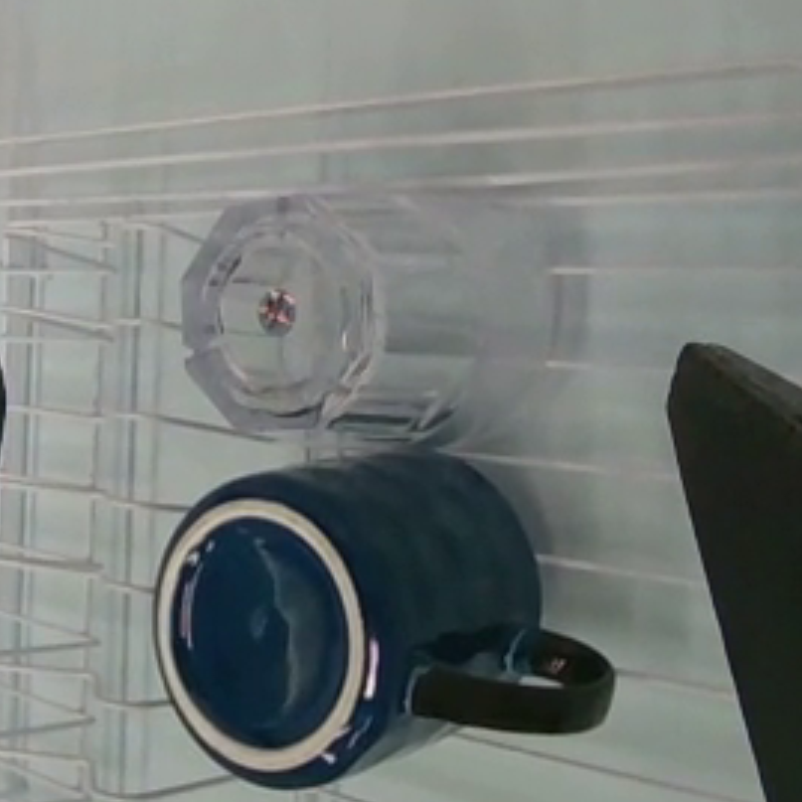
Which of the image's two halves, left or right, should you print if you want the part of the dish rack at (725, 198) out of the print?
left
Would the horizontal pixel coordinate of the centre be smaller than that of the dish rack at (725, 198)?
yes
